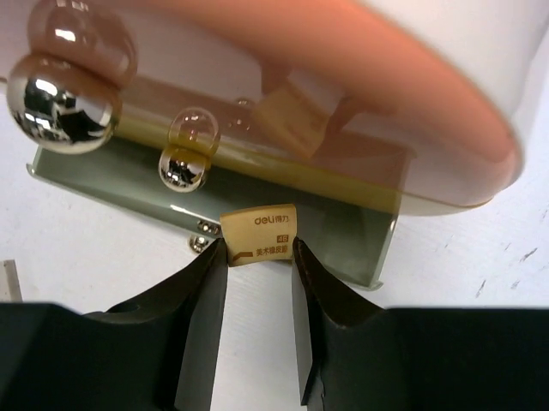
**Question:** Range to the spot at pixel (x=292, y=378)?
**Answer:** 27.5 cm

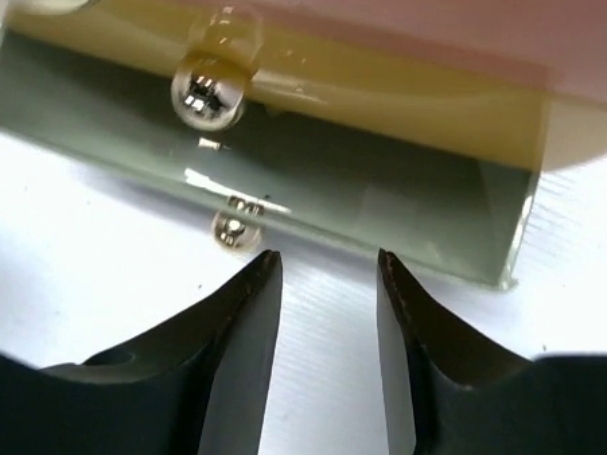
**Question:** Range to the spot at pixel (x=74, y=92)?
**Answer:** 23.9 cm

